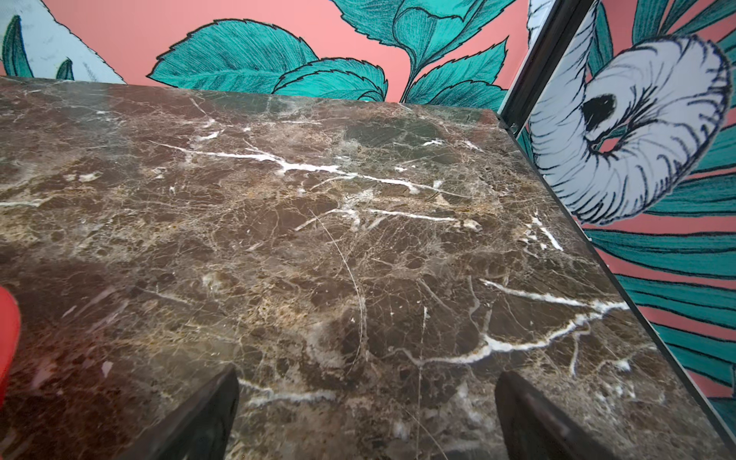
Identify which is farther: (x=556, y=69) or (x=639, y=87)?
(x=556, y=69)

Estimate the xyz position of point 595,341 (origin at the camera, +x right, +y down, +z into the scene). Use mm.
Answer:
(161, 70, 181)

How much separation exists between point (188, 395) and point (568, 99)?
484mm

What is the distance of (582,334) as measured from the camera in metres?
0.183

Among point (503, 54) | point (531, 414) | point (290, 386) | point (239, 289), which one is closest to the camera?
point (531, 414)

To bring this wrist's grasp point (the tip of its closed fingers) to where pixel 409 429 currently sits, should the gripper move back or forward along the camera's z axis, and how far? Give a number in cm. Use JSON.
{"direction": "forward", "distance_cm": 4.6}

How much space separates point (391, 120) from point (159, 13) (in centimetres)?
28.2

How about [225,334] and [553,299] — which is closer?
[225,334]

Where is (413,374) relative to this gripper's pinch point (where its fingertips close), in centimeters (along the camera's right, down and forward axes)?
(3.0, 2.9, 6.3)

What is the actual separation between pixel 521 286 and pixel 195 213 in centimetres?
27.1

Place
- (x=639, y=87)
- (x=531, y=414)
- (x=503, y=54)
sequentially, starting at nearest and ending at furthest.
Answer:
(x=531, y=414), (x=639, y=87), (x=503, y=54)

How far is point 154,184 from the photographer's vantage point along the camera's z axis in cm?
23.1

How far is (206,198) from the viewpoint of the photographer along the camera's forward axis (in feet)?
0.747

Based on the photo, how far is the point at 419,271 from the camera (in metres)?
0.202

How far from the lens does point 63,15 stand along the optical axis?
283 mm

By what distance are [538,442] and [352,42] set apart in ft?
1.229

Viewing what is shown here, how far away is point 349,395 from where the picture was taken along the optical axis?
0.484ft

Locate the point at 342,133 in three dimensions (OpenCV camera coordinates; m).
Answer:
(-0.027, -0.114, 0.310)

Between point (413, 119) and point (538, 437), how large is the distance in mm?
340

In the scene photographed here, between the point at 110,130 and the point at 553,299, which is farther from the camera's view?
the point at 110,130

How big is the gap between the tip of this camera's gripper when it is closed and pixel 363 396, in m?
0.064

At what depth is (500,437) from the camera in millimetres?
142

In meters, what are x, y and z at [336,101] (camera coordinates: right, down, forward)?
(-0.040, -0.173, 0.358)

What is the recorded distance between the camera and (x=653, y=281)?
249mm

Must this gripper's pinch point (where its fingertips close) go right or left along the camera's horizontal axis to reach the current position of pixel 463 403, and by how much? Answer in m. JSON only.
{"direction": "right", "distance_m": 0.058}

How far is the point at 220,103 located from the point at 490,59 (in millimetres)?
357

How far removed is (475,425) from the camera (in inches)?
5.68
